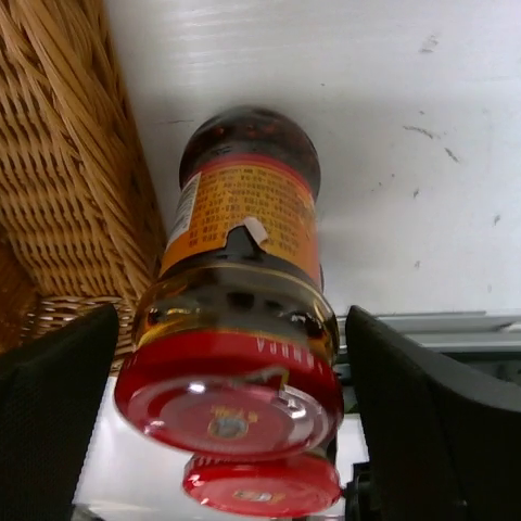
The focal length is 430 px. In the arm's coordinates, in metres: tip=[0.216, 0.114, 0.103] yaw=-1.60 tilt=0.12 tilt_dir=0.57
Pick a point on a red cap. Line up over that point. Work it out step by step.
Red cap: pixel (297, 485)
Where the gripper would land: (230, 314)
Gap right in the picture ≈ 0.029 m
Gap up in the picture ≈ -0.057 m
Picture right, in the arm's axes = (cos(yaw), sin(yaw)) = (cos(-1.60), sin(-1.60)) = (-0.029, -1.000)
Picture up, in the arm's axes = (-sin(yaw), cos(yaw)) = (1.000, -0.029)
Move = gap right × picture right + gap up × picture up = 0.029 × (-0.029, -1.000) + (-0.057) × (1.000, -0.029) = (-0.058, -0.027) m
New position = tip + move = (0.216, 0.114) + (-0.058, -0.027) = (0.158, 0.087) m
Distance to move = √((-0.058)² + (-0.027)²) = 0.064 m
Already lined up (within 0.02 m)? 0.064 ≥ 0.02, so no
